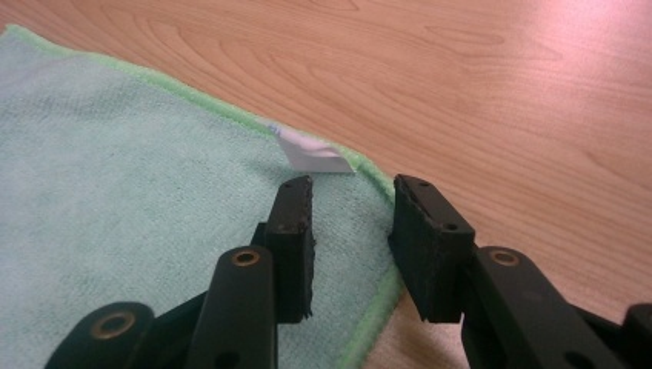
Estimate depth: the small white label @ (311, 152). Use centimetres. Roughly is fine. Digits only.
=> 11
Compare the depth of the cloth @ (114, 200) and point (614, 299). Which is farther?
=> cloth @ (114, 200)
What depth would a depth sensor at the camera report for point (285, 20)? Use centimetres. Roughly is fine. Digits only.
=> 18
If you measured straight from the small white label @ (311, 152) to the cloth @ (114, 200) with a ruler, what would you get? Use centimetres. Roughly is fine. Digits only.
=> 8
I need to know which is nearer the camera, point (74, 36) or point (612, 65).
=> point (612, 65)
